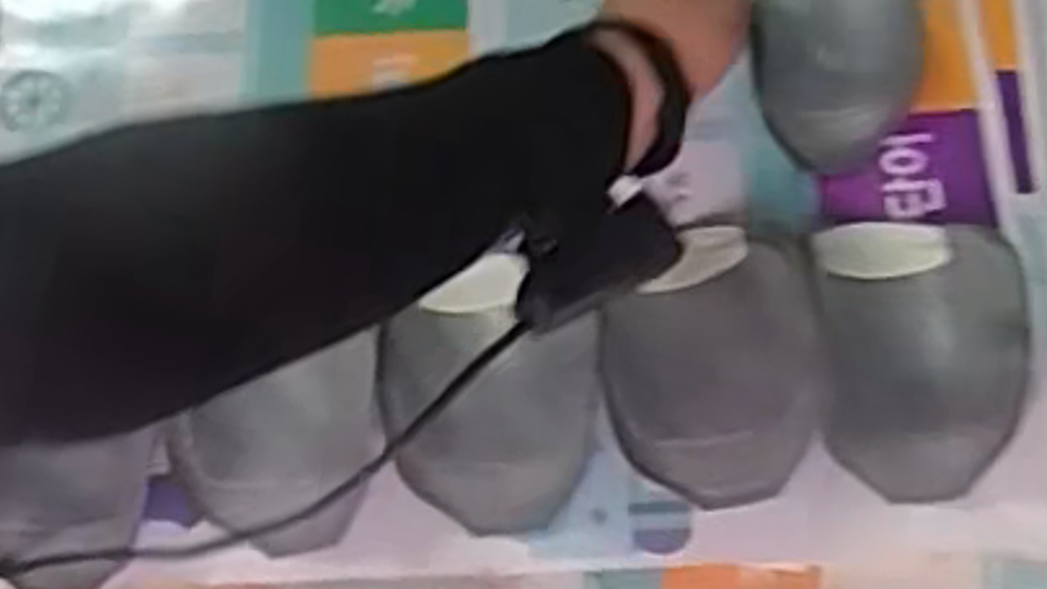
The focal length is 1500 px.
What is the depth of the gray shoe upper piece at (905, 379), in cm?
69.3
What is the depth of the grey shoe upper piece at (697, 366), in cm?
70.5
